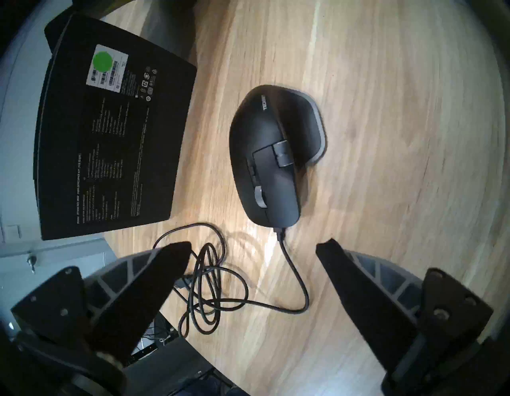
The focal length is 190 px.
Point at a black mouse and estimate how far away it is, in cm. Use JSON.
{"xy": [277, 131], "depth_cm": 13.1}
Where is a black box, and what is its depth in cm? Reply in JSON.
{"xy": [116, 95], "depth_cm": 16.5}
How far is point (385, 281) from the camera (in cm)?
6.7
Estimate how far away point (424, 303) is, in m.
0.05
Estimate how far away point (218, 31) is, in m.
0.21
